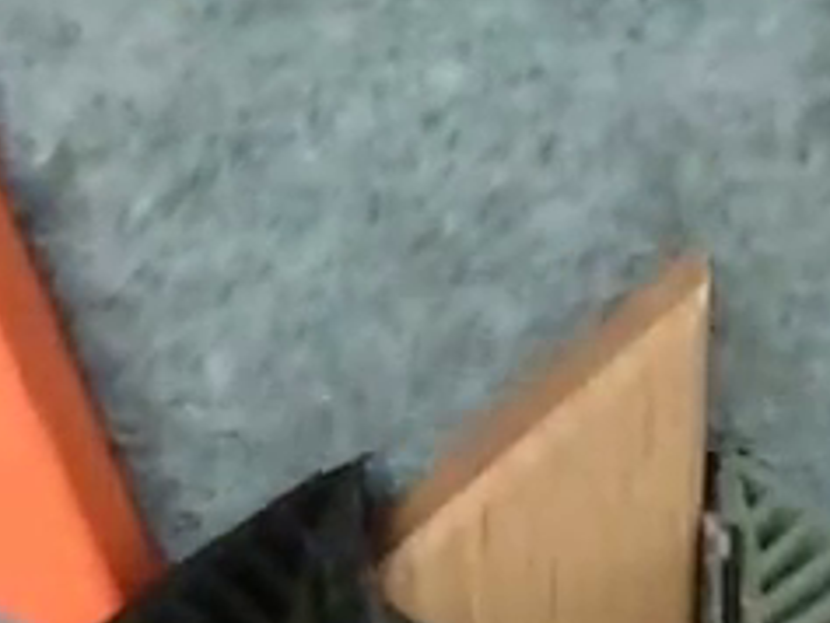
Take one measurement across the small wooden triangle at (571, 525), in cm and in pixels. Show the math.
True span ≈ 2.2 cm
Edges: (391, 523), (699, 528)
Apparent span = √((699 − 391)² + (528 − 523)²) = 308 px
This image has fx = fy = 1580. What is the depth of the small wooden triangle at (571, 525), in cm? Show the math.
Distance = focal length × true span ÷ apparent span = 1580 × 2.2 ÷ 308 = 11.3 cm
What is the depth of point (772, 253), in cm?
10.9
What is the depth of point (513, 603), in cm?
11.3
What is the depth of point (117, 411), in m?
0.115
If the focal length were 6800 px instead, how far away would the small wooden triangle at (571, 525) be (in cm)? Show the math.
Distance = focal length × true span ÷ apparent span = 6800 × 2.2 ÷ 308 = 48.6 cm
